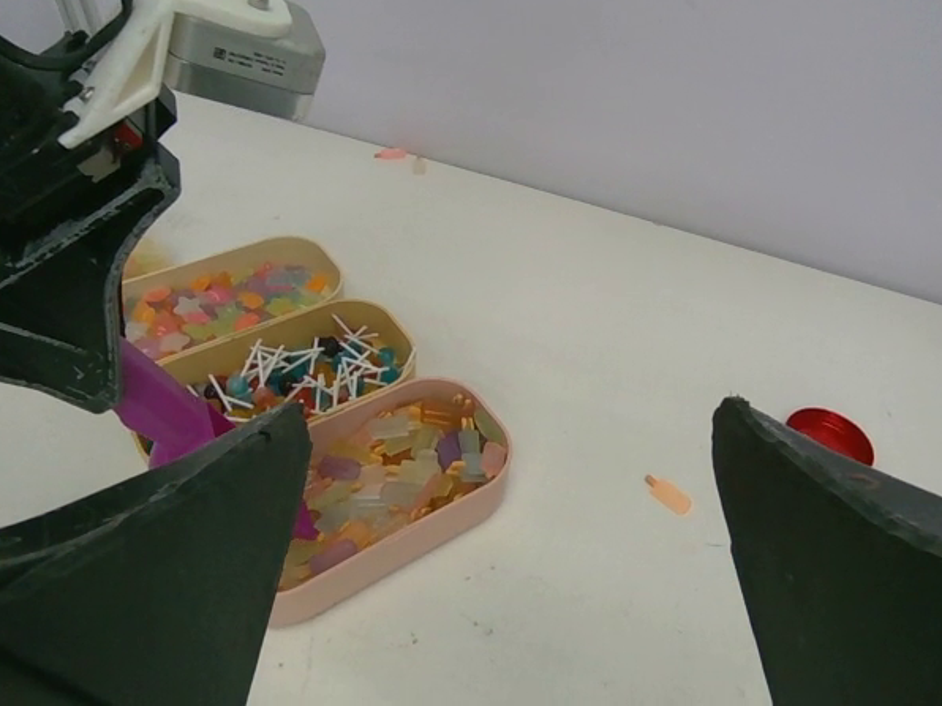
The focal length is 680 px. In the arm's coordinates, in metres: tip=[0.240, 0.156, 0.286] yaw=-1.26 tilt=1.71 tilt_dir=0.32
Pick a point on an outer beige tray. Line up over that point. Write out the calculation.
Outer beige tray: at (302, 602)
Where the gripper would land: below the image
Error right in the image ~ -0.097 m
Error up in the image ~ 0.074 m
Image right, in the arm's axes = (cos(yaw), sin(yaw)) = (cos(-1.26), sin(-1.26)) = (0.306, -0.952)
Image up, in the arm's axes = (-sin(yaw), cos(yaw)) = (0.952, 0.306)
Move = error right * image right + error up * image up = -0.097 * (0.306, -0.952) + 0.074 * (0.952, 0.306) = (0.041, 0.115) m
Goal = tip + move = (0.240, 0.156) + (0.041, 0.115) = (0.281, 0.271) m
Distance to move = sqrt(0.041**2 + 0.115**2) = 0.122 m
Lined up already (within 0.02 m)? 0.122 >= 0.02, so no
